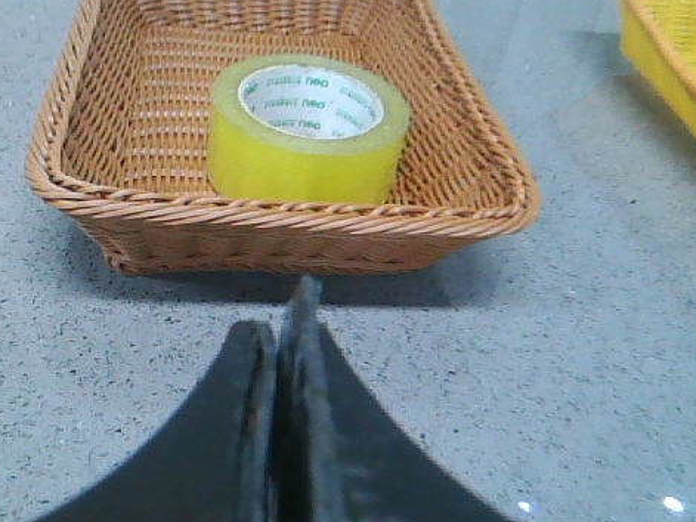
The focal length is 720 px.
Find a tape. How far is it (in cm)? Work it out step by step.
Pixel: (306, 147)
Edge pixels: (211, 122), (405, 135)
Size in pixels = sqrt((405 - 211)**2 + (135 - 122)**2) = 194 px
True size ~ 10.2 cm
Distance from the camera = focal length * true size / size in pixels = 720 * 10.2 / 194 = 37.9 cm
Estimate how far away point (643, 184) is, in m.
0.496
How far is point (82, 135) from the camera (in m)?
0.381
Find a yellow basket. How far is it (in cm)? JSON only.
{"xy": [674, 6], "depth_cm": 64.1}
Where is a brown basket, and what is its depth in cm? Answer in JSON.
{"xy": [172, 12], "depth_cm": 57.7}
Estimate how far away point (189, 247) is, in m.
0.340
